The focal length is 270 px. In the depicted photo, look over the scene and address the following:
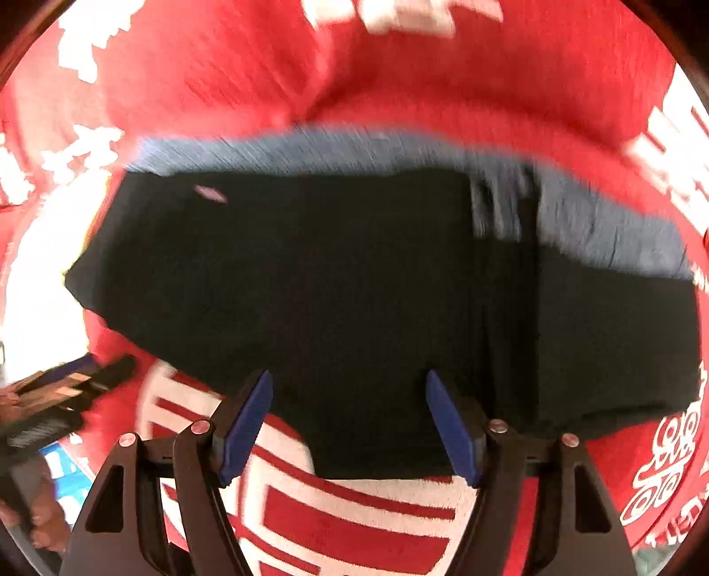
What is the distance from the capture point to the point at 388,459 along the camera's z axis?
111mm

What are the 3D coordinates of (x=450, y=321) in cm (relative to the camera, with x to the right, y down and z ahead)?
(4.7, 1.0, 12.1)

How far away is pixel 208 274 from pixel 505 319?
0.561ft

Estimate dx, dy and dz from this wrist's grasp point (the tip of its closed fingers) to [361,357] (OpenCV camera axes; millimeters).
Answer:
(5, -11, -5)

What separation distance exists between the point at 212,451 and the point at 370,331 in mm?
86

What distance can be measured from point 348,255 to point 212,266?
8.8 centimetres

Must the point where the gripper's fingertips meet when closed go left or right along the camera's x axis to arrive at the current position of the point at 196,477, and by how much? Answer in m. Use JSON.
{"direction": "left", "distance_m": 0.038}

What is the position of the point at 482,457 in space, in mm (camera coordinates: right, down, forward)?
(38, 44, 62)

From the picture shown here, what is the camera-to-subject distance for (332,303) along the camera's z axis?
13.5cm

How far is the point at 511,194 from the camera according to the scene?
13.1 cm

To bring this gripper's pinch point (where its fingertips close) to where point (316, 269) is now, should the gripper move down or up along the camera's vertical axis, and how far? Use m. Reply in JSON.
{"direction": "up", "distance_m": 0.053}

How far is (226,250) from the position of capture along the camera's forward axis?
15.8cm

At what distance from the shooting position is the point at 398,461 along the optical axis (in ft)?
0.361

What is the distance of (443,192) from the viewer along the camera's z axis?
0.457 ft

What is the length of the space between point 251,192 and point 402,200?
10.1 centimetres

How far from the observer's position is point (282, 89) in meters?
0.162

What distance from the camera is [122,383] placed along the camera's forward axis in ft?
0.482

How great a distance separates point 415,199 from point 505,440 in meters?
0.125

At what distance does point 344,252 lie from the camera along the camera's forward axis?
14.2cm

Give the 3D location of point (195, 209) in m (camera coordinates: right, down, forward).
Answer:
(-0.115, -0.069, 0.174)

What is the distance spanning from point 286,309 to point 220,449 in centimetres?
8.5

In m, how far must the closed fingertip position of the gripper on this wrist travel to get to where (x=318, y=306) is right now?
0.038

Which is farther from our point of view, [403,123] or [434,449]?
[403,123]

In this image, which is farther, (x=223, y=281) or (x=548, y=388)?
(x=223, y=281)
